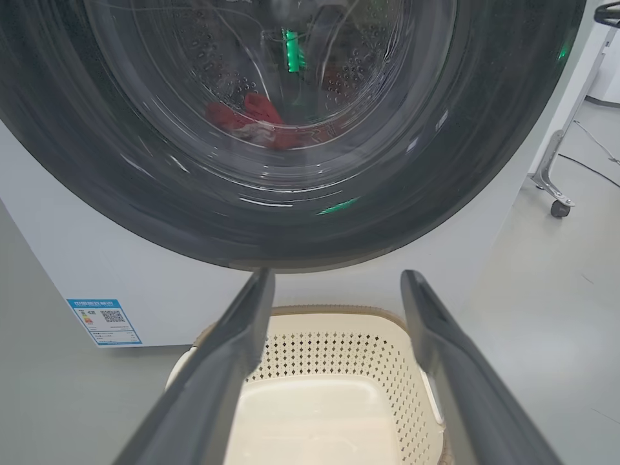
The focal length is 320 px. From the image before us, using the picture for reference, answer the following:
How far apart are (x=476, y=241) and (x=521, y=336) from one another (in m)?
0.312

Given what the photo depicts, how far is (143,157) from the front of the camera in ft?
1.016

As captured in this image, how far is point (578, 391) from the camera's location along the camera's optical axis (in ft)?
1.549

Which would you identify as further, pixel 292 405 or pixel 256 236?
pixel 292 405

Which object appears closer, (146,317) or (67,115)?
(67,115)

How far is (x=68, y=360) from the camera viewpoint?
513mm

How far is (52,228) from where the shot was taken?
1.195 feet

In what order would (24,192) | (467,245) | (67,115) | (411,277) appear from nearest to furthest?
1. (411,277)
2. (67,115)
3. (24,192)
4. (467,245)

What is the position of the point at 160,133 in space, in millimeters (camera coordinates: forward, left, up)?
(325, 144, 96)

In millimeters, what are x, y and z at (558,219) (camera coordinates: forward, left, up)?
(938, -811, 45)

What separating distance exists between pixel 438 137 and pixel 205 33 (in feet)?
0.817

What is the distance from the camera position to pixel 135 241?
379 mm

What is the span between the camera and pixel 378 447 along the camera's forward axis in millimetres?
407

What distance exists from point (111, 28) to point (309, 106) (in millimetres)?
191

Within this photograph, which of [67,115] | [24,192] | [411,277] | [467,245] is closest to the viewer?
[411,277]

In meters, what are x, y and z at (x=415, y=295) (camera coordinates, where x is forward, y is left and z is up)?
(0.085, -0.030, -0.018)

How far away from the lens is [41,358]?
51.5cm

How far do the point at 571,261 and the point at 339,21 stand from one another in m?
0.863

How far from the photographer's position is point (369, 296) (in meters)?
0.463

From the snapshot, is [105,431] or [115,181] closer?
[115,181]

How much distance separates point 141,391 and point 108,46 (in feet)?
1.463

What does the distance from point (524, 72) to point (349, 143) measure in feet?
0.574

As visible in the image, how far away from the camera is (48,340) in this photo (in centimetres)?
54.3
